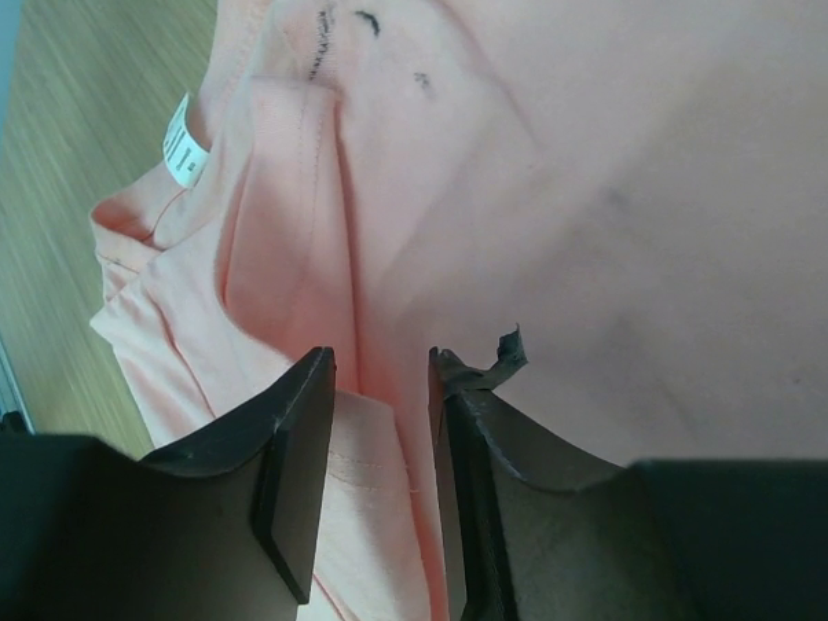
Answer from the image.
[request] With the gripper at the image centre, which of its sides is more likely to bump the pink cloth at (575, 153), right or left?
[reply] right
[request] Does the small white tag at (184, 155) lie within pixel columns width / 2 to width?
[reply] no
